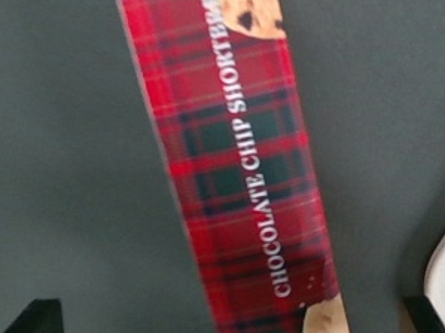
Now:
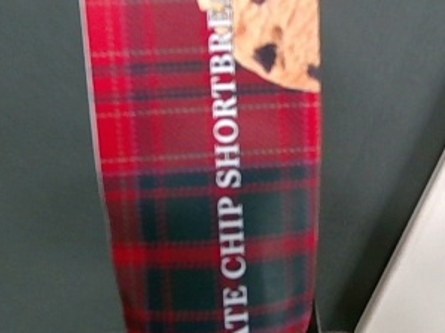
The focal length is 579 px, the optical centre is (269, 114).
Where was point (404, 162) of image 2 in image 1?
out of view
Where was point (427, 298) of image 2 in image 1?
out of view
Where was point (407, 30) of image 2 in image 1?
out of view
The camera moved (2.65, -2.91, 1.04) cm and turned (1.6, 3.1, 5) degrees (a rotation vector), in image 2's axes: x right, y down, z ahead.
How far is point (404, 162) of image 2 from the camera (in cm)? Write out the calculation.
Same point in image 1: out of view, so can't triangulate
Estimated depth ≈ 23.3 cm
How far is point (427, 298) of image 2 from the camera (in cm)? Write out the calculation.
Same point in image 1: out of view, so can't triangulate
Estimated depth ≈ 24.0 cm
